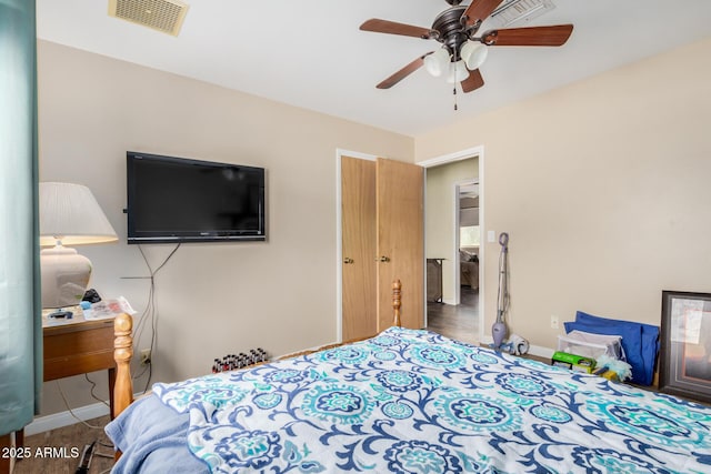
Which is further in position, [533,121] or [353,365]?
[533,121]

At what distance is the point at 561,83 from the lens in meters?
2.98

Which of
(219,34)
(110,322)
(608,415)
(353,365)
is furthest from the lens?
(219,34)

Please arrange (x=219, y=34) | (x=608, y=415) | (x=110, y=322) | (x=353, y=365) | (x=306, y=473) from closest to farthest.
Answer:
(x=306, y=473)
(x=608, y=415)
(x=353, y=365)
(x=110, y=322)
(x=219, y=34)

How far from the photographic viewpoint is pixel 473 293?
691cm

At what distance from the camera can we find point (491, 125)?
11.7 ft

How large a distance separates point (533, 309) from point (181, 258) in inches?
124

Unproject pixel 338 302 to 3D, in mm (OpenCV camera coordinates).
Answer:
(-183, 696, 3631)

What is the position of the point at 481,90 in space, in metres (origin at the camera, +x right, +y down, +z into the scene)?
(1.13, -1.31, 3.06)

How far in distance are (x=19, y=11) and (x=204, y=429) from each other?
4.01ft

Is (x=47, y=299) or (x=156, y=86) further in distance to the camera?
(x=156, y=86)

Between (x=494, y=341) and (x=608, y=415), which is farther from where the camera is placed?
(x=494, y=341)

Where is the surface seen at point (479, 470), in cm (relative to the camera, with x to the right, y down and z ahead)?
(29, 55, 81)

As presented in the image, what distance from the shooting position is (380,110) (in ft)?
11.5

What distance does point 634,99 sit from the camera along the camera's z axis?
8.68ft

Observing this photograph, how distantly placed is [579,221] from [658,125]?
2.84ft

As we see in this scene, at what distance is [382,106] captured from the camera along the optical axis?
337 centimetres

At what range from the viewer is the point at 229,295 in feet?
9.53

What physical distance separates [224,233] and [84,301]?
1058 mm

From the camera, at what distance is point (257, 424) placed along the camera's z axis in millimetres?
997

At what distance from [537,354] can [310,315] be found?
7.16 feet

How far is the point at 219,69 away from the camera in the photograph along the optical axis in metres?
2.61

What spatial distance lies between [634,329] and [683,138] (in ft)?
4.69
